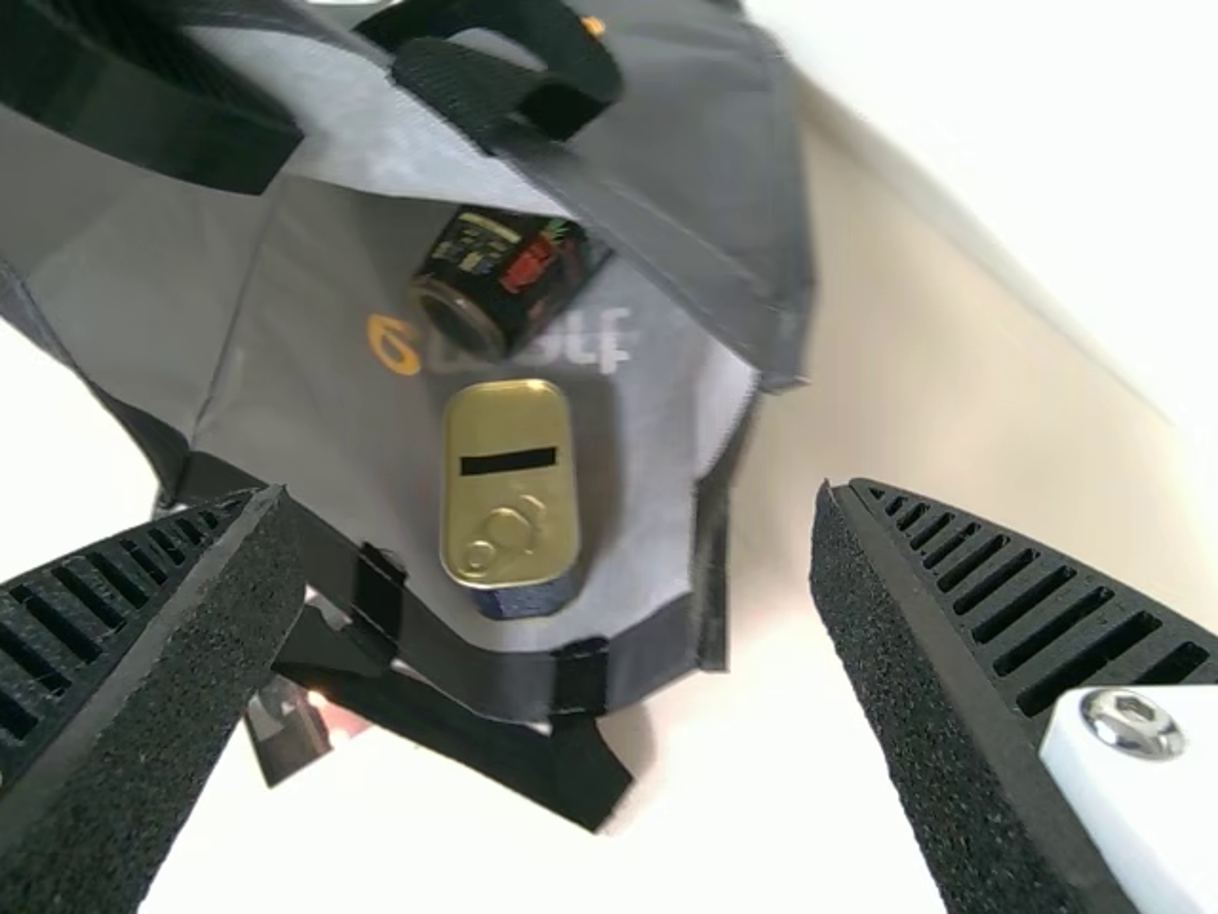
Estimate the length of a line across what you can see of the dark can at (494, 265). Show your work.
Real size ≈ 6.8 cm
Edges: (447, 227), (555, 315)
Size in the image = √((555 - 447)² + (315 - 227)²) = 139 px
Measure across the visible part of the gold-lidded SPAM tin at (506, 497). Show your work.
Real size ≈ 5.6 cm
Edges: (444, 497), (575, 497)
Size in the image = 575 - 444 = 131 px
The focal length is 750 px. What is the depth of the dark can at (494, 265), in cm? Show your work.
Distance from the camera = focal length · real size / size in the image = 750 · 6.8 / 139 = 36.7 cm
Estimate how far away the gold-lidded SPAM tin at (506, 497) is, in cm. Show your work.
Distance from the camera = focal length · real size / size in the image = 750 · 5.6 / 131 = 32.1 cm
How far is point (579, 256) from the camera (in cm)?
38.8
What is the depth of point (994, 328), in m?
0.381
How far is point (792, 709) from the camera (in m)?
0.315
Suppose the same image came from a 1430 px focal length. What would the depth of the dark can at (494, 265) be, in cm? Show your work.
Distance from the camera = focal length · real size / size in the image = 1430 · 6.8 / 139 = 70.0 cm
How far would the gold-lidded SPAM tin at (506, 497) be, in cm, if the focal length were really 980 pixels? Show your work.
Distance from the camera = focal length · real size / size in the image = 980 · 5.6 / 131 = 41.9 cm
